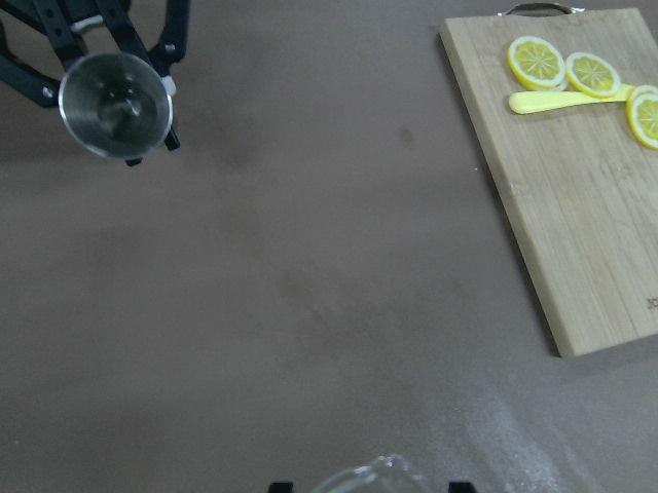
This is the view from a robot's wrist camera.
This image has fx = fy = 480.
> Work out how far the surface at 177,470 is from the camera's viewpoint. Tell me briefly.
12.2 inches from the camera.
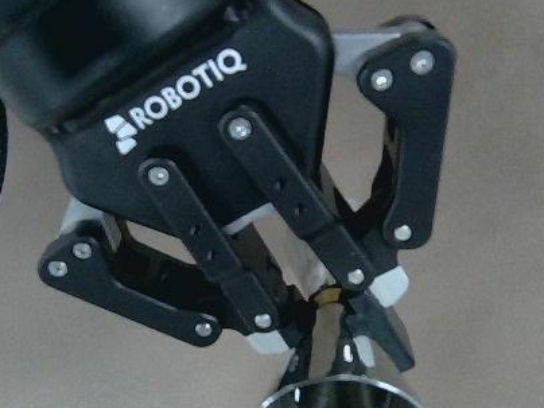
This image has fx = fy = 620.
> Work out how far the surface at 269,42 is from the camera's viewpoint. Tell me briefly.
6.0 inches from the camera.
